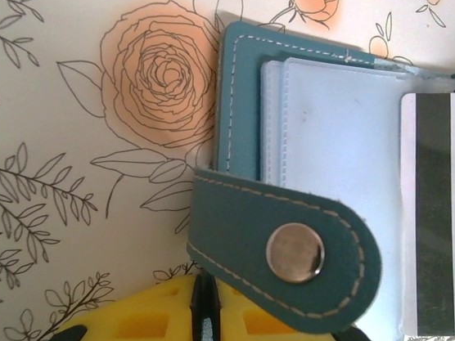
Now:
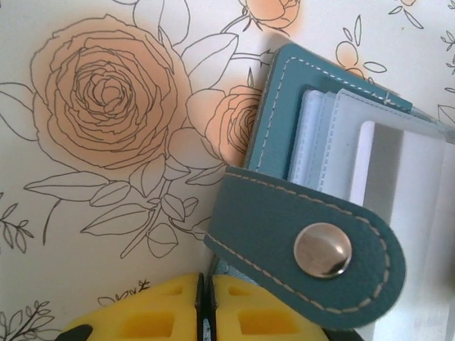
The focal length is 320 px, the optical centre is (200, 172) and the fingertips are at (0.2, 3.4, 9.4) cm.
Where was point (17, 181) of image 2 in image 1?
[85, 155]
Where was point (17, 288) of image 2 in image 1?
[81, 259]
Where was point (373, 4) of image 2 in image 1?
[402, 2]
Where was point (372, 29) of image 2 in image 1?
[401, 25]
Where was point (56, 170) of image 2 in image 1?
[120, 146]
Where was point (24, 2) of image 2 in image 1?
out of view
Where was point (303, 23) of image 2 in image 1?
[341, 17]
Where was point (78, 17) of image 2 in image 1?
[144, 1]
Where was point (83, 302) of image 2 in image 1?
[139, 276]
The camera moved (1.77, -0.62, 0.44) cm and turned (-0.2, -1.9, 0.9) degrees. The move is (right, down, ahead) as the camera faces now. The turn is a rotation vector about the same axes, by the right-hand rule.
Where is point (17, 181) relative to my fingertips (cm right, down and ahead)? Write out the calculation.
Same point in image 1: (85, 155)
Lens distortion: small
Without the rotation = (85, 155) rotated by (0.2, 1.9, -0.9) degrees = (97, 156)
Shift in x = 97 - 17 = 80 px
Pixels from centre = 97 - 200 = -103 px
Depth = (focal length * move right - pixels from centre * move ahead) / shift = (320 * 1.77 - (-103) * 0.44) / 80 = (566.4 - (-45.32)) / 80 = 611.72 / 80 = 7.6 cm
Right of the camera = (x - centre x) * depth / focal length = (17 - 200) * 7.6 / 320 = -4.3 cm
Down from the camera = (y - centre y) * depth / focal length = (181 - 172) * 7.6 / 320 = 0.2 cm
Offset = (right, down, depth) - fingertips = (-4.3, 0.2, 7.6) - (0.2, 3.4, 9.4) = (-4.5, -3.2, -1.8) cm
Would closing now pinch that exact spot? no
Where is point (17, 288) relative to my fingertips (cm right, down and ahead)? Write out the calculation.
Same point in image 1: (81, 259)
Lens distortion: small
Without the rotation = (81, 259) rotated by (0.2, 1.9, -0.9) degrees = (94, 259)
Shift in x = 94 - 17 = 77 px
Pixels from centre = 94 - 200 = -106 px
Depth = (focal length * move right - pixels from centre * move ahead) / shift = (320 * 1.77 - (-106) * 0.44) / 77 = (566.4 - (-46.64)) / 77 = 613.04 / 77 = 8.0 cm
Right of the camera = (x - centre x) * depth / focal length = (17 - 200) * 8.0 / 320 = -4.6 cm
Down from the camera = (y - centre y) * depth / focal length = (288 - 172) * 8.0 / 320 = 2.9 cm
Offset = (right, down, depth) - fingertips = (-4.6, 2.9, 8.0) - (0.2, 3.4, 9.4) = (-4.8, -0.5, -1.4) cm
Would closing now pinch that exact spot? maybe
